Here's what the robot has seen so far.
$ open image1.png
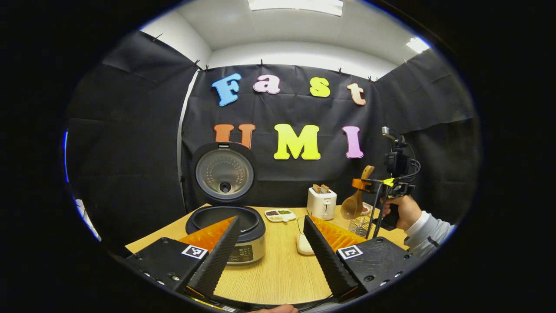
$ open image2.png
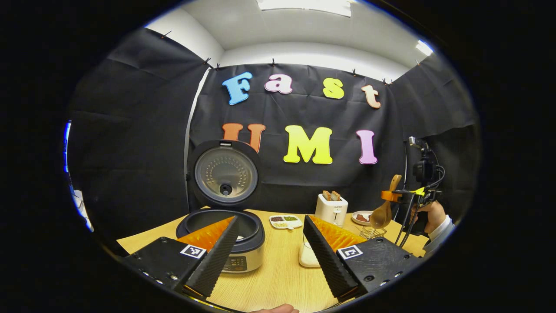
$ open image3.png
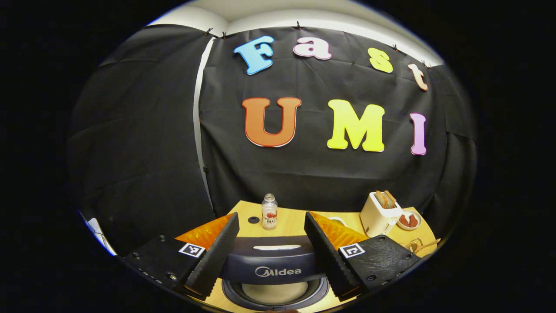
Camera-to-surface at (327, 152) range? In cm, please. about 65.6cm
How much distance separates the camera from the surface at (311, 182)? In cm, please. about 70.0cm
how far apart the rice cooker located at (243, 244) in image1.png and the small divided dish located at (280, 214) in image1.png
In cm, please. about 46.4cm
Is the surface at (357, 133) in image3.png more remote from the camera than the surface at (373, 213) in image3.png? yes
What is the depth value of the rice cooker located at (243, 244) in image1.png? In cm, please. about 24.2cm
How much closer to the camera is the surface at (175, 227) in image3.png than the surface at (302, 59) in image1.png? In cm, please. 42.4cm
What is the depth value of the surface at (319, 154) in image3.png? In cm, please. about 66.4cm
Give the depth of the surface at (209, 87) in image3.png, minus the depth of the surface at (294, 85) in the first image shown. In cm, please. -32.2cm
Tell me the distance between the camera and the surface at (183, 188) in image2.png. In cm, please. about 85.2cm
